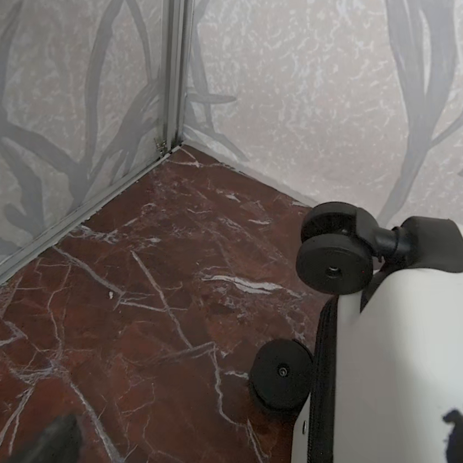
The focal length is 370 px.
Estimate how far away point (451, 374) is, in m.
0.175
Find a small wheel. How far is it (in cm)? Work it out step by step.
Location: (332, 217)
Endpoints: (302, 225), (356, 211)
Apparent size = sqrt((356 - 302)^2 + (225 - 211)^2) = 56 px
Actual size ≈ 4.2 cm
Depth = focal length * actual size / apparent size = 370 * 4.2 / 56 = 27.8 cm
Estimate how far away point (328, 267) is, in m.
0.280
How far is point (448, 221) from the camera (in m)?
0.270
